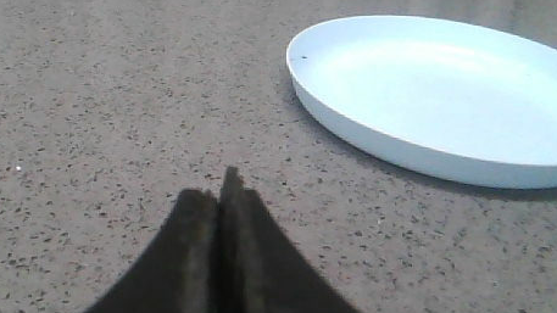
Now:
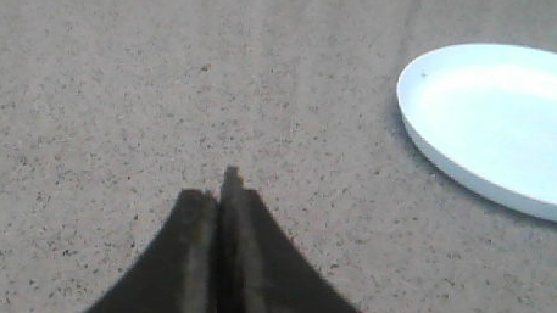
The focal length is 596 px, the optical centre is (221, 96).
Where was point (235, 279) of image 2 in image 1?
on the gripper
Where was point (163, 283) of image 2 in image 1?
on the gripper
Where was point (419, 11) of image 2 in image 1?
out of view
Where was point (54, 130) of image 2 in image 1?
[203, 74]
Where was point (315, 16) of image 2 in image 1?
[496, 21]
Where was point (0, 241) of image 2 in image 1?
[138, 155]
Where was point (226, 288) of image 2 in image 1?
on the gripper
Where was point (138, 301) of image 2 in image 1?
on the gripper
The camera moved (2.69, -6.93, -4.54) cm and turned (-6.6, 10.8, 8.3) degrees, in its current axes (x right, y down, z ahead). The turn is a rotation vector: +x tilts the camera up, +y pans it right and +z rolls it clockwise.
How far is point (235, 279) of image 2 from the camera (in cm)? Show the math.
Match in image 1: it moves with the camera, so can't triangulate
Depth by eye ~ 9.3 cm
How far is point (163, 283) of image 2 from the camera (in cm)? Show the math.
Match in image 1: it moves with the camera, so can't triangulate
Depth by eye ~ 8.2 cm
